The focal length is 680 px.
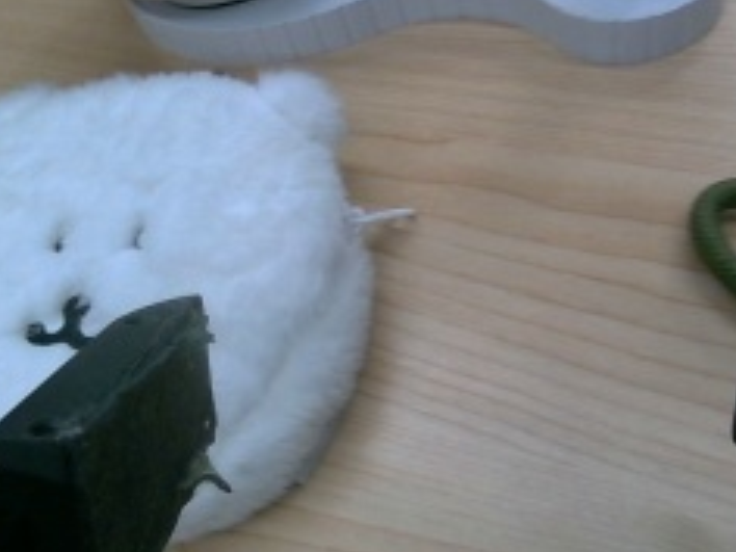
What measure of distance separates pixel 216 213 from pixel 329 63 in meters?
0.099

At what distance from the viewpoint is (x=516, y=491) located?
141mm

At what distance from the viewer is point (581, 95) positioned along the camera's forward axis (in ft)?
0.653

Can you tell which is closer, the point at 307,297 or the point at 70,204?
the point at 307,297

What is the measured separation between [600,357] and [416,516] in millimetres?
55

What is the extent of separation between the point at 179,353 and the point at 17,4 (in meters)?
0.312

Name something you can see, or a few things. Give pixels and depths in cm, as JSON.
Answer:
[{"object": "white fluffy bear-face pouch", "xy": [101, 263], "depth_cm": 16.9}]

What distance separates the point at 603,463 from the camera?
0.139m

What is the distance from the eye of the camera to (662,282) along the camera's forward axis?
0.158m

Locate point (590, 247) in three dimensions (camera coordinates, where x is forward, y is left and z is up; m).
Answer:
(0.169, -0.057, 0.007)

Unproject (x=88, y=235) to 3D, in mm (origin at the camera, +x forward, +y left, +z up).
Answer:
(175, 69, 10)

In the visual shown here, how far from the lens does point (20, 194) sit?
186mm

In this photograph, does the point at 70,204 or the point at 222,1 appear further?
the point at 222,1

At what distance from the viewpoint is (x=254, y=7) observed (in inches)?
9.79

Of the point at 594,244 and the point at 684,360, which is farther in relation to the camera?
the point at 594,244

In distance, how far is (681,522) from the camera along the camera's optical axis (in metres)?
0.128

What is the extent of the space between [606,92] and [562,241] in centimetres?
5.6

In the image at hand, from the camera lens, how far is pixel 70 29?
0.304 metres
